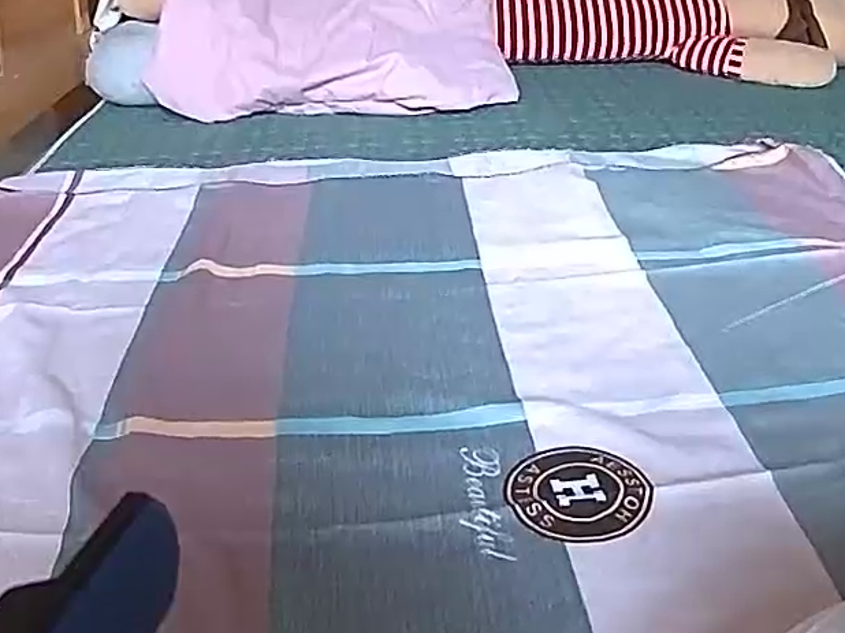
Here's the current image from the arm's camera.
- To get the round dark logo to the horizontal middle of the wrist-camera image, which way does it need to be moved sideways?
- left
- Given a maximum jaw aperture of 5 centimeters, is the round dark logo narrow enough to be grasped between the jaws? Write 1 for yes and 0 for no.
- 0
